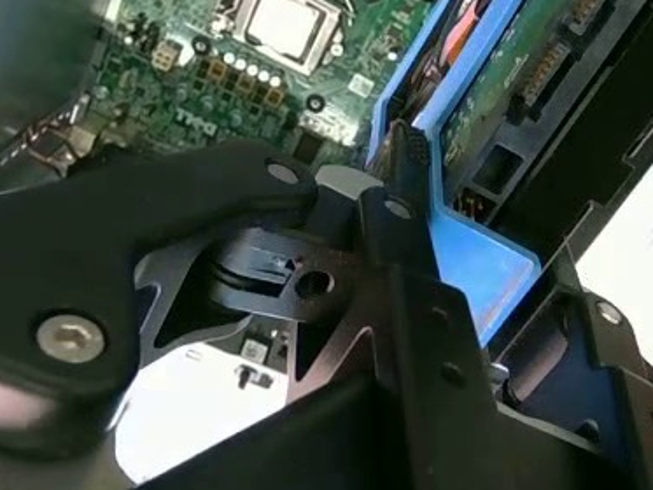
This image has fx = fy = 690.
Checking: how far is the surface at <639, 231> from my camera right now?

About 47.2 cm.

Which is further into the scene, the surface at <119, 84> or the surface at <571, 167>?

The surface at <119, 84> is further.

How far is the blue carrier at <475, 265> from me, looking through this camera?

12.5 cm, roughly.

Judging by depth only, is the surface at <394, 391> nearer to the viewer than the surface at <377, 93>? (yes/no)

Yes

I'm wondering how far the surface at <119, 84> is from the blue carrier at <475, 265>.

Estimated: 36.4 cm.

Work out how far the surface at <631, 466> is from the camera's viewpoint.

Looks like 7.9 cm.

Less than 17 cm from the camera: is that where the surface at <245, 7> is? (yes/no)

No

